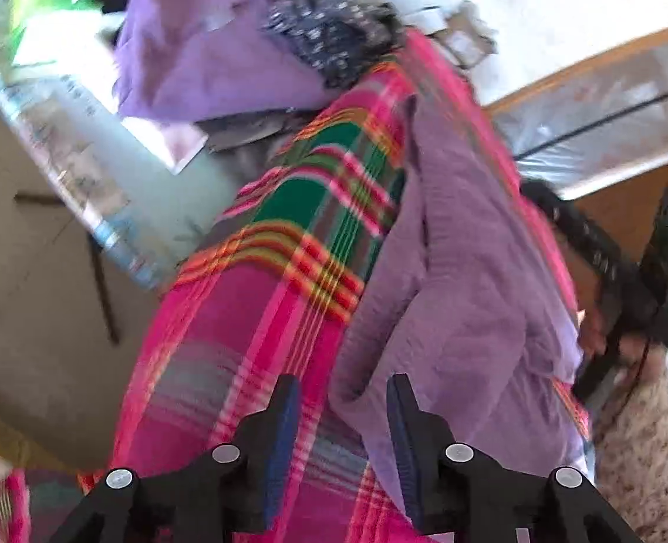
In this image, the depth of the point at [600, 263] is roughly 198 mm.
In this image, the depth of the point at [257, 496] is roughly 67 mm.
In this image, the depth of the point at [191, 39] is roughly 257 mm.
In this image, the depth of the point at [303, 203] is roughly 184 mm.
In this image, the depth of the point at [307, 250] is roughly 171 mm.
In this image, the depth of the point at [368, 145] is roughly 242 mm.
